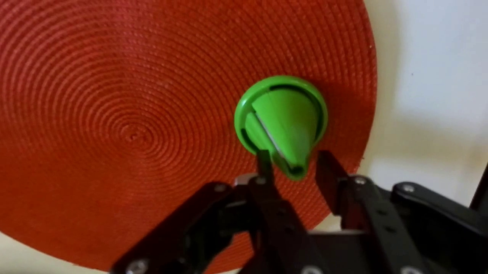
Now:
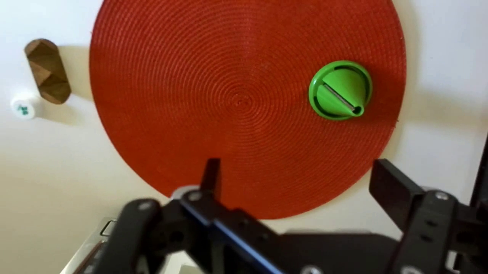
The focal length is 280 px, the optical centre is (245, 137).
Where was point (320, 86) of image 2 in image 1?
[249, 115]
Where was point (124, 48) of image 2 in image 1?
out of view
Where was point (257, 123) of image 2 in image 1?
[165, 165]
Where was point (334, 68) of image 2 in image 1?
[270, 88]
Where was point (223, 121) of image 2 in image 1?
[114, 162]
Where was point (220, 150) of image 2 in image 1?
[117, 199]
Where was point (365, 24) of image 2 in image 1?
[315, 24]
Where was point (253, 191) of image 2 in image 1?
hidden
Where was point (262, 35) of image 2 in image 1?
[152, 37]
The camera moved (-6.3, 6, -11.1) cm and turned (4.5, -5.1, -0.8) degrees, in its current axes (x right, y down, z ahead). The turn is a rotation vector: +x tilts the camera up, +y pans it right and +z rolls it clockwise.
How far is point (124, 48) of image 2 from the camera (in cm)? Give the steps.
Same point in image 1: out of view, so can't triangulate
Estimated depth ≈ 32.4 cm
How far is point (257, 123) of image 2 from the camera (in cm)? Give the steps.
Same point in image 1: (165, 165)
Lens distortion: small
With the camera's turn undone = (165, 165) rotated by (-4.5, 5.1, 0.8) degrees = (190, 186)
Parallax in x = 190 − 257 = -67 px
Pixels from centre = 190 − 245 = -55 px
Depth = (focal length × move right − pixels from centre × move ahead) / parallax = (280 × (-6.3) − (-55) × (-11.1)) / (-67) = (-1764 − 610.5) / (-67) = -2374.5 / (-67) = 35.4 cm
